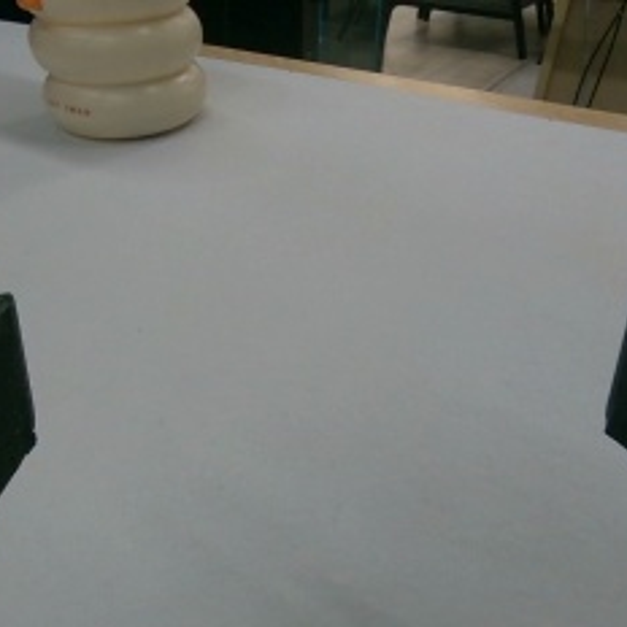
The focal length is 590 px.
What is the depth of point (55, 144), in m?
0.357
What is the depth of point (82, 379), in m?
0.197
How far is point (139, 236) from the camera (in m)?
0.270
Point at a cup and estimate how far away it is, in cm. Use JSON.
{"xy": [117, 68], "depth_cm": 32.8}
